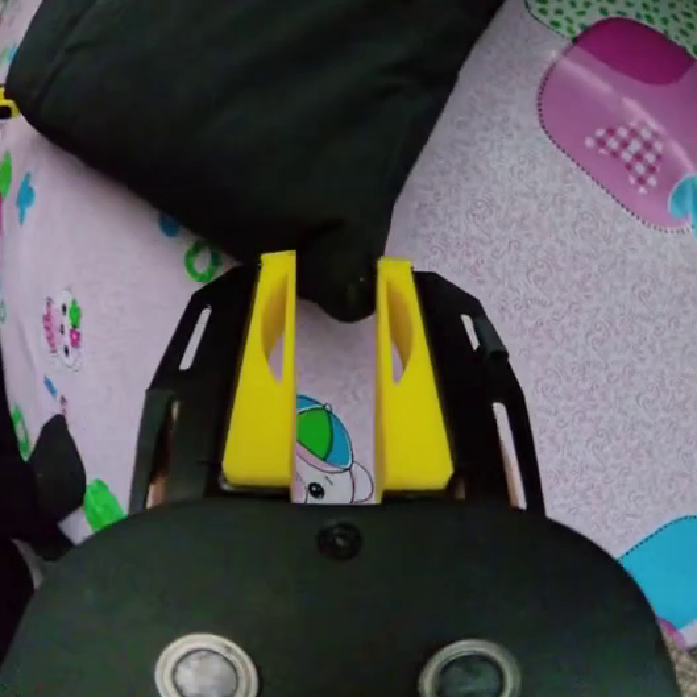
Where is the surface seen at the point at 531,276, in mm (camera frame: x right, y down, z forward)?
(106, -37, 196)

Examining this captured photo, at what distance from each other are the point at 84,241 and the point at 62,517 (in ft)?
1.387

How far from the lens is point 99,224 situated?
1.129 ft

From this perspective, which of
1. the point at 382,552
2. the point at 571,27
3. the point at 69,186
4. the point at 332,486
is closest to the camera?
the point at 382,552

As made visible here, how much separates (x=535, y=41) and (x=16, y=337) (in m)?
0.764

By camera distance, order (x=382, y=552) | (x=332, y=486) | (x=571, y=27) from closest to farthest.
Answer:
1. (x=382, y=552)
2. (x=571, y=27)
3. (x=332, y=486)

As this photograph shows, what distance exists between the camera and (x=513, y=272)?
0.656 ft

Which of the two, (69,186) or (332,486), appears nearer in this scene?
(332,486)

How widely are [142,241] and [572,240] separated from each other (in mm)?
357

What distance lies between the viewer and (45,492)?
408mm

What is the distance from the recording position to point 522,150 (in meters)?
0.185

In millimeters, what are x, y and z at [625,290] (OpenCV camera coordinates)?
(158, -24, 177)

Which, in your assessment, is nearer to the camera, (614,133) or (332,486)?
(614,133)

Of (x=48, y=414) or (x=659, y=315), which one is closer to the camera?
(x=659, y=315)

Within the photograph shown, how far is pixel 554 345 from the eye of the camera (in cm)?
19.8

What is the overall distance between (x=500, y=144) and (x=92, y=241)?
1.381 ft

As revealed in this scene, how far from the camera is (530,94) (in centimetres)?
17.5

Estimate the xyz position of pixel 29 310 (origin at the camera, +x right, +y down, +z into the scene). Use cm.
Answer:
(-48.2, -2.6, 43.9)

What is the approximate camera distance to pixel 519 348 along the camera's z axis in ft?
0.675

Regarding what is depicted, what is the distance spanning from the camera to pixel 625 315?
0.179 meters

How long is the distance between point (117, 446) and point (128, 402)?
6.9 cm

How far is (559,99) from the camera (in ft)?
0.552

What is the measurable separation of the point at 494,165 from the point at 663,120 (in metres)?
0.117
